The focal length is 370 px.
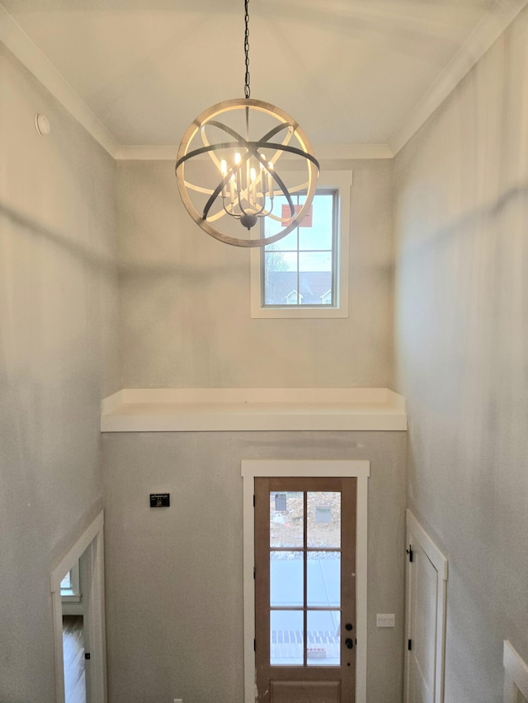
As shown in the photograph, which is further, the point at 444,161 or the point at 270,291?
the point at 270,291

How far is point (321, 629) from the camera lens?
2797 mm

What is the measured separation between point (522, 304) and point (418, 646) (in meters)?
2.39

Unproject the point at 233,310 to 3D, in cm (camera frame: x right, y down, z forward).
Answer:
(-25, -34, 308)

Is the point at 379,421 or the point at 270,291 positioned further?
the point at 270,291

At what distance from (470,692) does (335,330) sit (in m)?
2.29

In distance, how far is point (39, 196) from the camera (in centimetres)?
193

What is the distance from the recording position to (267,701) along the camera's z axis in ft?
9.14

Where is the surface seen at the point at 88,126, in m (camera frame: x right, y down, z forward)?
(-1.15, -1.48, 2.45)

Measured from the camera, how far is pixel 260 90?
2.20m

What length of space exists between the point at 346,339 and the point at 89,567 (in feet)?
8.35

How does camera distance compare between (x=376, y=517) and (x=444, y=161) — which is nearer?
(x=444, y=161)

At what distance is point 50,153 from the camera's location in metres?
2.04

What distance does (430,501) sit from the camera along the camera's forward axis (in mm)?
2322

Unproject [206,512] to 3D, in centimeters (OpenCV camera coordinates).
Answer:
(-42, 119, 276)

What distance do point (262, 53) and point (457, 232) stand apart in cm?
135

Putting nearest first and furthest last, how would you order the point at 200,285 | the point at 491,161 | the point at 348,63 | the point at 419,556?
the point at 491,161 < the point at 348,63 < the point at 419,556 < the point at 200,285

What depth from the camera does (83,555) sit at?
2625 millimetres

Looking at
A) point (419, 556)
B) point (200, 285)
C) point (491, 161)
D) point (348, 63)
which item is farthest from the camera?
point (200, 285)

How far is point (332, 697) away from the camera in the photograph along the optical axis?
2.77 metres

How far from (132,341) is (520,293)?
265cm

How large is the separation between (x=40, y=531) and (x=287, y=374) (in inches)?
76.7

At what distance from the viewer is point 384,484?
2.75 m
